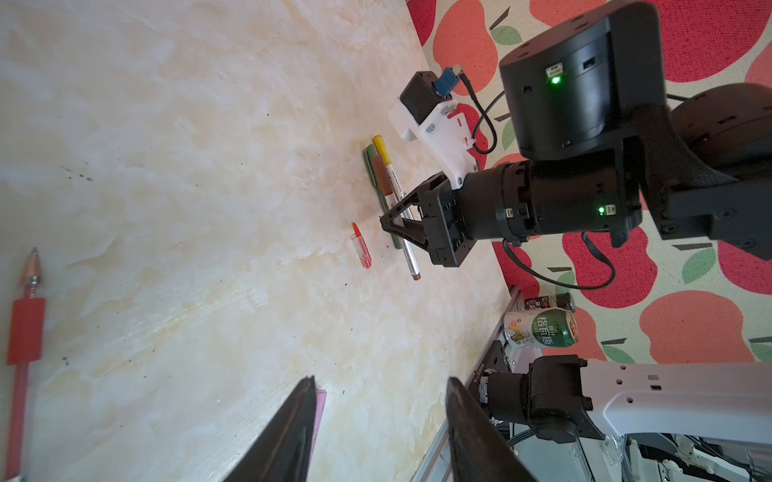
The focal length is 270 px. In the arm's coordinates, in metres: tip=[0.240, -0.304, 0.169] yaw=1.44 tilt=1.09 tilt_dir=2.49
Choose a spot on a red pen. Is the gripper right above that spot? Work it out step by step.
Red pen: at (360, 245)
Spot straight below the gripper: (229, 378)
Gap right in the picture: about 0.118 m
Gap up in the picture: about 0.130 m
Picture right, in the arm's axes = (cos(yaw), sin(yaw)) = (cos(1.44), sin(1.44)) = (0.130, 0.991)
Picture up, in the arm's axes = (-sin(yaw), cos(yaw)) = (-0.991, 0.130)
Move = gap right * picture right + gap up * picture up = 0.118 * (0.130, 0.991) + 0.130 * (-0.991, 0.130) = (-0.113, 0.134) m
New position = tip + move = (0.240, -0.304) + (-0.113, 0.134) = (0.127, -0.170) m
Length of the move = sqrt((-0.113)^2 + 0.134^2) = 0.175 m
Lined up (within 0.02 m)? 0.175 >= 0.02, so no
